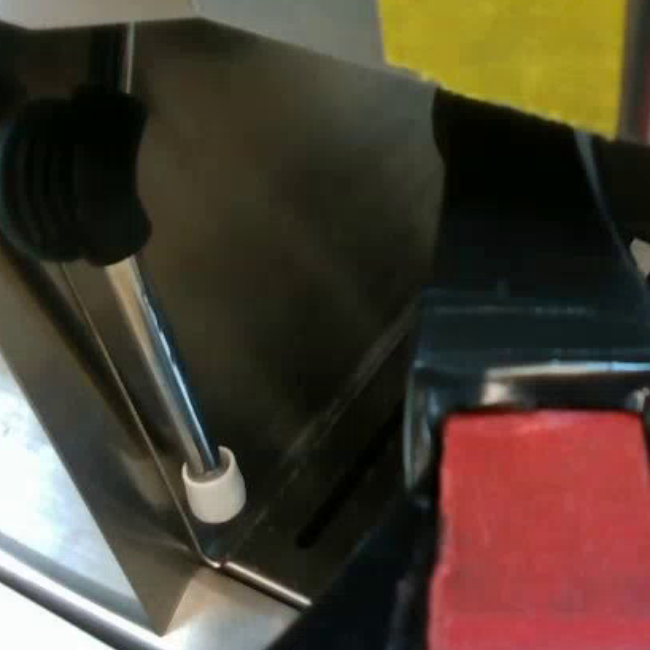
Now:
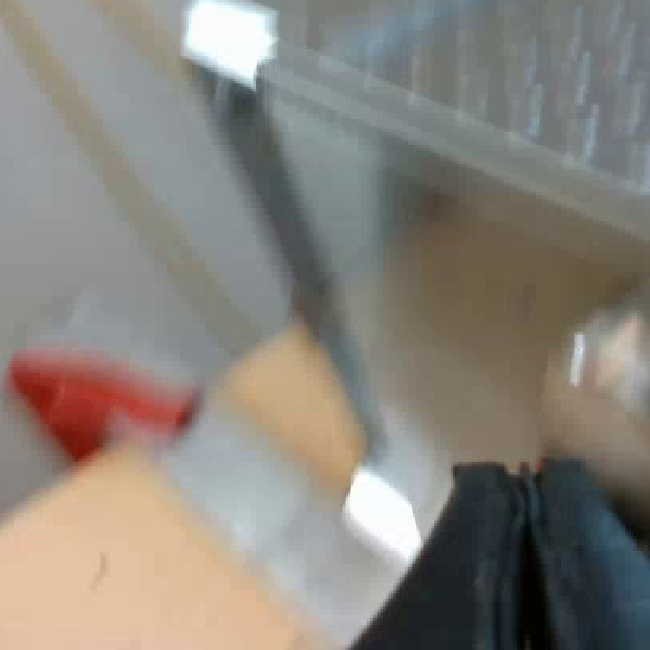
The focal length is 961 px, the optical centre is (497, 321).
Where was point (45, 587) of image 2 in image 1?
out of view
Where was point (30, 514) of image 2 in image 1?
out of view
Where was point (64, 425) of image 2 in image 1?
out of view
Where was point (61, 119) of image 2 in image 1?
out of view
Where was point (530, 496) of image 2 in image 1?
on the gripper
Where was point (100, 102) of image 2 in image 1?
out of view
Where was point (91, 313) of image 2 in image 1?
out of view
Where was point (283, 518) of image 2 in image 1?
out of view
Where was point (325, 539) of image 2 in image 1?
out of view
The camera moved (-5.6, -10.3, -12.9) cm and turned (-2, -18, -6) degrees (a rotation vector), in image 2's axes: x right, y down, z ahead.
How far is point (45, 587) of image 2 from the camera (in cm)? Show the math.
In image 1: out of view, so can't triangulate
Estimated depth ≈ 53.9 cm
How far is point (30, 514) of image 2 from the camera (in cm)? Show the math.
In image 1: out of view, so can't triangulate
Estimated depth ≈ 57.9 cm
